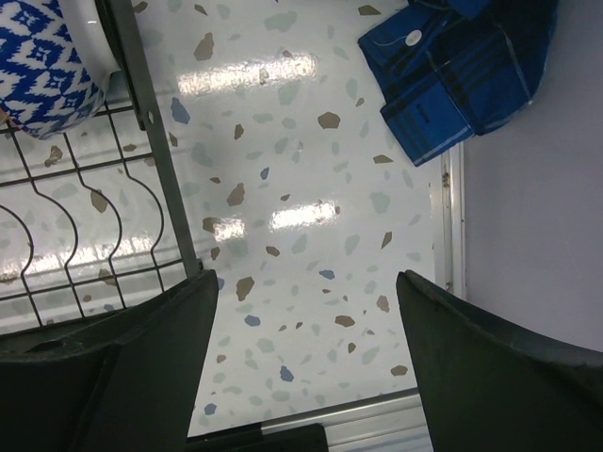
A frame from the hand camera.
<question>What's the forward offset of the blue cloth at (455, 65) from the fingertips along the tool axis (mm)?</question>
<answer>190 mm</answer>
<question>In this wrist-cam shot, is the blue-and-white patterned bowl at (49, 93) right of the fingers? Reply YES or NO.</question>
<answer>NO</answer>
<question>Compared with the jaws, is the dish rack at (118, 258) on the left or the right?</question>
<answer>left</answer>
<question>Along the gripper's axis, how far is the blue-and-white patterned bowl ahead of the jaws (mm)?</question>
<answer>99 mm</answer>
